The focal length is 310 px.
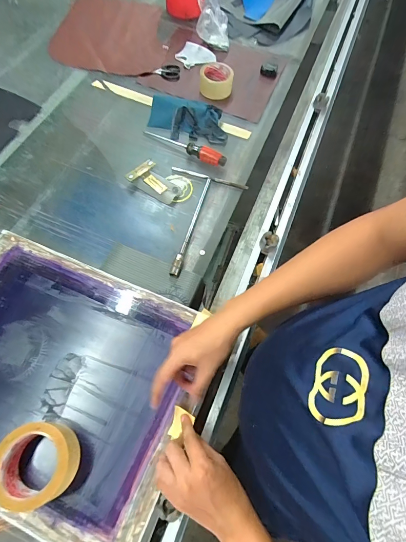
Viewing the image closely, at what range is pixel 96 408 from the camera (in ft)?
1.65

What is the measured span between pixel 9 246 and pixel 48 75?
0.64 meters

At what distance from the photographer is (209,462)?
38.7 centimetres

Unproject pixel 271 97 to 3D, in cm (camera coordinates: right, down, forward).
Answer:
(21.4, -53.7, 94.5)

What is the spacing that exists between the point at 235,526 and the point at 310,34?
53.62 inches

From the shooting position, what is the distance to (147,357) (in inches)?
21.26

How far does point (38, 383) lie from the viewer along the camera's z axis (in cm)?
52.1

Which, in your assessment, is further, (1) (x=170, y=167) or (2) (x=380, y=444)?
(1) (x=170, y=167)

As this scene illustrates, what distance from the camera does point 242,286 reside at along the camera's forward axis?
660 millimetres

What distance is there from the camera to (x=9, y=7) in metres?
1.09

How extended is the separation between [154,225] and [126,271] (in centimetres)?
13.1

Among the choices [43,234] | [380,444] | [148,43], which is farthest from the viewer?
[148,43]

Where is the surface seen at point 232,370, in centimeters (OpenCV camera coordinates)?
(5.4, 18.4, 56.3)

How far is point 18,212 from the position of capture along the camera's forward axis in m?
0.71

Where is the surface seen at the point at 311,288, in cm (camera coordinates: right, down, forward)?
(14.7, 2.3, 41.2)

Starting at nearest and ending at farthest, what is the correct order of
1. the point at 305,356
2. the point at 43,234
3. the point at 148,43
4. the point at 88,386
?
the point at 305,356
the point at 88,386
the point at 43,234
the point at 148,43

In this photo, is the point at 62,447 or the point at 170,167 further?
the point at 170,167

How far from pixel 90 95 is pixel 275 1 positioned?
0.83 meters

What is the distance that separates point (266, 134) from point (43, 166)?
24.36 inches

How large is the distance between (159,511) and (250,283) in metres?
0.42

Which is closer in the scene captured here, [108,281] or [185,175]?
[108,281]

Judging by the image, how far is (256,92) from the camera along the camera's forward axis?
0.94 meters

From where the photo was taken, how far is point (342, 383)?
0.26 m
